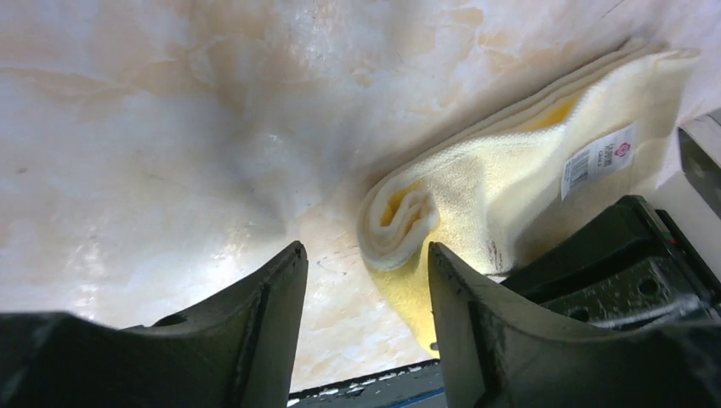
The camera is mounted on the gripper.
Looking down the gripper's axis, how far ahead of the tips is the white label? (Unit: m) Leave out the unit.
0.072
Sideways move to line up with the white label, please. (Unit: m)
0.130 right
